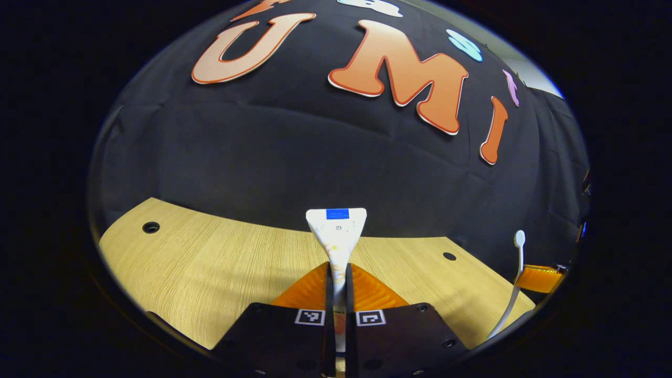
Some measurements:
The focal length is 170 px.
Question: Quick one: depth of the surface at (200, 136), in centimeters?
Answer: 29.8 centimeters

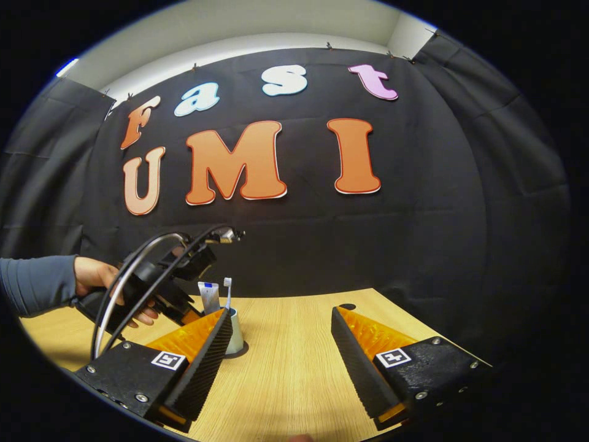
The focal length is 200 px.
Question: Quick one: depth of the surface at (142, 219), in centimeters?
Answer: 65.6 centimeters

